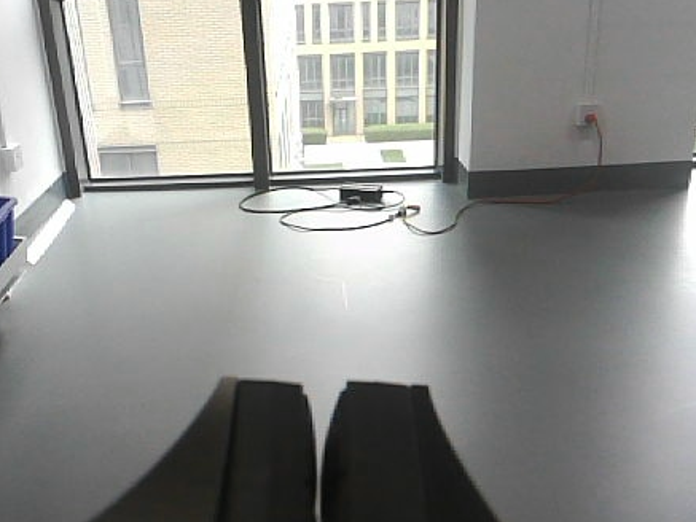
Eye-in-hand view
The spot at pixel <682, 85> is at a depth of 2990 millimetres.
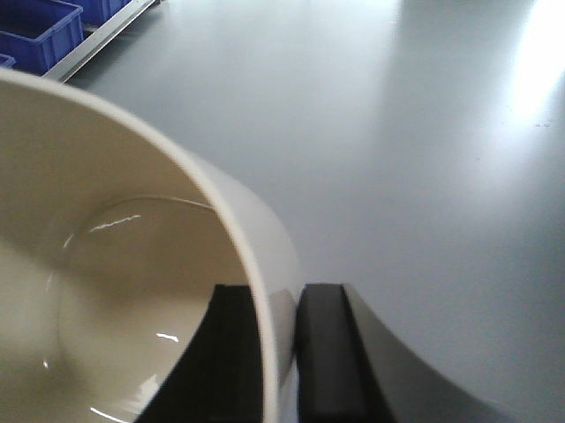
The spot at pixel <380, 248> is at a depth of 1343 millimetres.
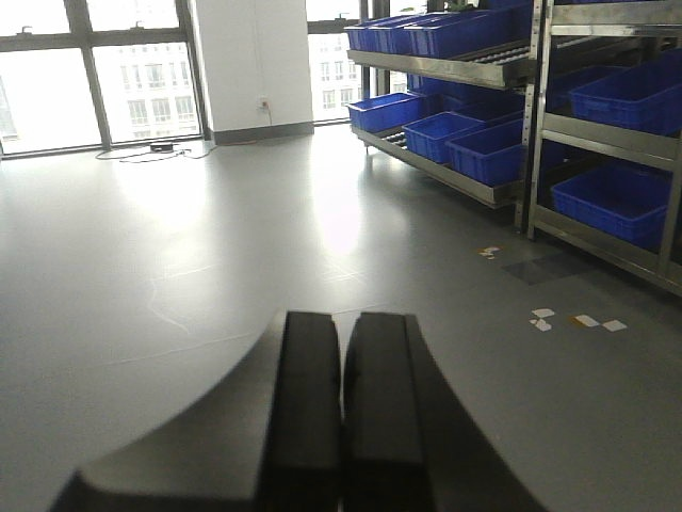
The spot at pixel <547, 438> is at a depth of 1305 millimetres.
